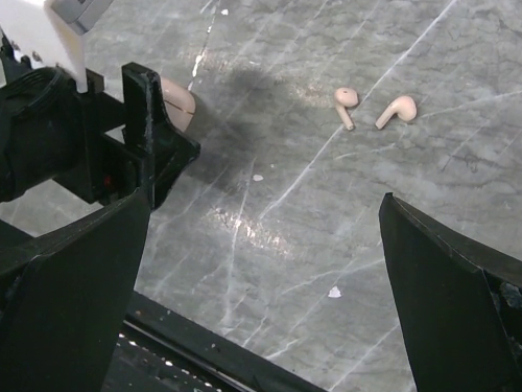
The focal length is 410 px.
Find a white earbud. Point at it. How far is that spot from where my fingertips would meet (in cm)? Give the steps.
Where the fingertips would meet: at (262, 204), depth ~ 14.9 cm
White earbud: at (402, 106), depth ~ 29.1 cm
Forward = object depth - fingertip depth = 29.1 - 14.9 = 14.2 cm
Right of the fingertips ~ 9.4 cm
Down from the fingertips ~ -5.2 cm
Total distance = sqrt(forward**2 + right**2 + down**2) = sqrt(14.2**2 + 9.4**2 + (-5.2)**2) = 17.8 cm
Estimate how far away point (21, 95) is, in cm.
21.8
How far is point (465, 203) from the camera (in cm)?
28.9
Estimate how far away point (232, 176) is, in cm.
33.9
